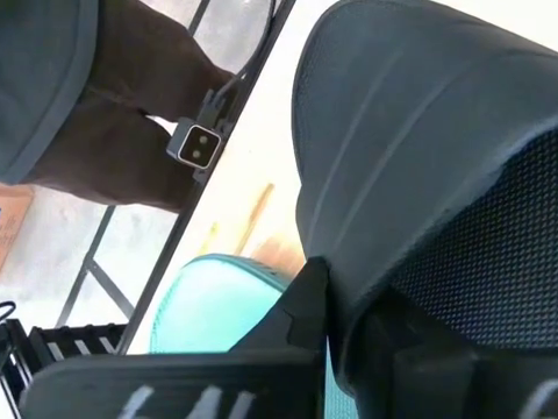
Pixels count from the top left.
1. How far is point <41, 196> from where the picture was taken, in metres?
2.388 metres.
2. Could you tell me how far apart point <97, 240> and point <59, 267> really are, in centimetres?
37.1 centimetres.
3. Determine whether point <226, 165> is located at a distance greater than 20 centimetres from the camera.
Yes.
